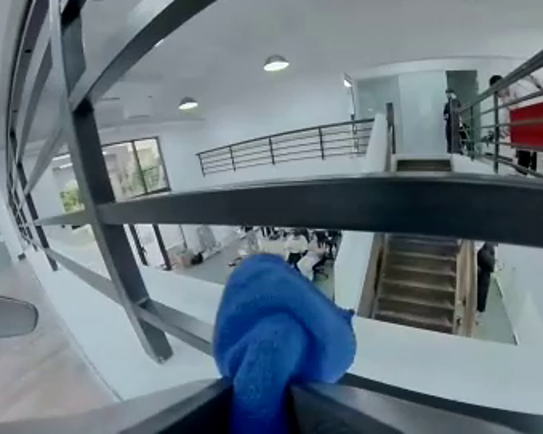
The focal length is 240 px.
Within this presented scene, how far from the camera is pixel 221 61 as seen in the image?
619.9 cm

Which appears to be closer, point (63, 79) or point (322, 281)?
point (63, 79)

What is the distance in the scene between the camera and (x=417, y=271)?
11.678 ft

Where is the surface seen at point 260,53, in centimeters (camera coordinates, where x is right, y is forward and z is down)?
(-24.8, 592.0, -432.0)

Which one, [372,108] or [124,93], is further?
[372,108]

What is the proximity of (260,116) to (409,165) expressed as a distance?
14.342ft

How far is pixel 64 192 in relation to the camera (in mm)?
5264

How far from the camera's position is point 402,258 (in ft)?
12.506

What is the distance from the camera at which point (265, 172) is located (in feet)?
24.157

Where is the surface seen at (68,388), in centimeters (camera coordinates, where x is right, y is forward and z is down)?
(-54.6, 41.3, 43.6)

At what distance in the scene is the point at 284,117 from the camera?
6.844m

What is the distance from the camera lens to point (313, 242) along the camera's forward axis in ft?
20.894

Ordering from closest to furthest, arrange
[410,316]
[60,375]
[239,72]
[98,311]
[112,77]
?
1. [112,77]
2. [60,375]
3. [98,311]
4. [410,316]
5. [239,72]

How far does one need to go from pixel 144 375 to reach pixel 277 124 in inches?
286.59

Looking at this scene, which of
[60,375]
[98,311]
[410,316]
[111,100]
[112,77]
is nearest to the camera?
[112,77]

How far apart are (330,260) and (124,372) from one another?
605.3 centimetres

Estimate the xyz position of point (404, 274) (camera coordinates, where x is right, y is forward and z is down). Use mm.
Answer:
(2197, 3624, 886)

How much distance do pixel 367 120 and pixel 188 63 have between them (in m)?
4.633

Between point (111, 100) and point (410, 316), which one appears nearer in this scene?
point (410, 316)

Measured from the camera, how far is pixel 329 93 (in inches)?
236.72

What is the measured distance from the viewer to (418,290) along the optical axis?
3.351 meters

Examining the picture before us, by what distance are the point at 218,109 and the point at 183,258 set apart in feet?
16.978

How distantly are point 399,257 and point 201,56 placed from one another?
20.842 feet
